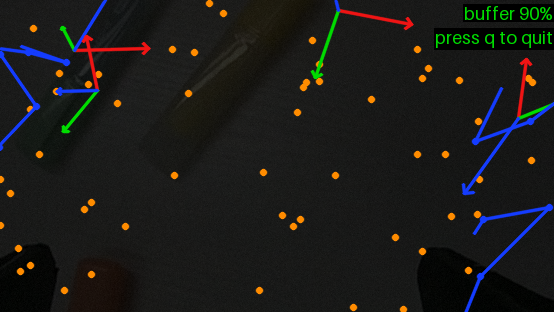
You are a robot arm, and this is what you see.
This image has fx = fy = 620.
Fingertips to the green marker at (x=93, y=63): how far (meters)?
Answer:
About 0.190 metres
